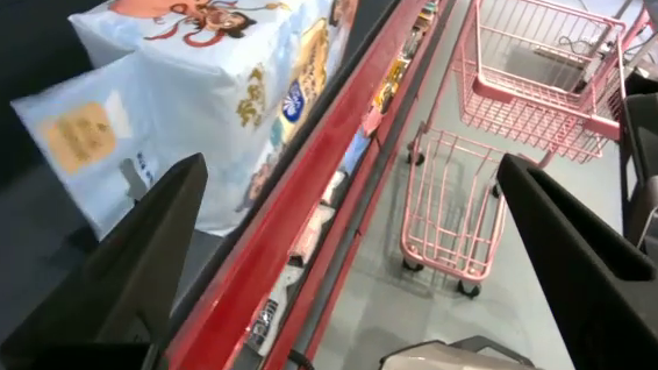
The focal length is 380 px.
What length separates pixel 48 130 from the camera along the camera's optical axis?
12.1 cm

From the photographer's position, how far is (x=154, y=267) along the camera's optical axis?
0.281ft

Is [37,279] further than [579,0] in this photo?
No

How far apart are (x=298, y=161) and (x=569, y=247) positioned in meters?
0.185

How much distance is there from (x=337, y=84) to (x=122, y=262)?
0.890 ft

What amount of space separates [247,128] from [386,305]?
1.101 m

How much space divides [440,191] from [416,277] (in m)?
0.397

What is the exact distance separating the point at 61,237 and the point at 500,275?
1356 millimetres

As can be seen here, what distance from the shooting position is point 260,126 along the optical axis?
6.94 inches

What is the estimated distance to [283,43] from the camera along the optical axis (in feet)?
0.560

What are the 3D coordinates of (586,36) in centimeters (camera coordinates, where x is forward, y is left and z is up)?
(234.2, -159.3, 91.8)

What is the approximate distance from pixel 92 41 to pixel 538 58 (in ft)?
8.462

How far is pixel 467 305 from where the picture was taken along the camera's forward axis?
121.6 centimetres

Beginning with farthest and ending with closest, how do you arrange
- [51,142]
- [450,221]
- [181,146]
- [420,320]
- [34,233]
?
[450,221] → [420,320] → [34,233] → [181,146] → [51,142]

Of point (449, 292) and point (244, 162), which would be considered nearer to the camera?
point (244, 162)

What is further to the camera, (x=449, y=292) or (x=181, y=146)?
(x=449, y=292)

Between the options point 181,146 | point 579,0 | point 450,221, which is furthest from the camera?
point 579,0

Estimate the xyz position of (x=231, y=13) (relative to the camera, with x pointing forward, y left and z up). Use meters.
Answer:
(0.164, 0.042, 0.075)

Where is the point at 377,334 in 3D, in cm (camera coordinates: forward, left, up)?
(110.6, -13.9, -43.4)

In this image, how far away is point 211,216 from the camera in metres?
0.197

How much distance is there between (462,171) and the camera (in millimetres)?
1573

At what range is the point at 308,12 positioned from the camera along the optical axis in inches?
7.59

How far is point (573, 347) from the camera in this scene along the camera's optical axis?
8.8cm
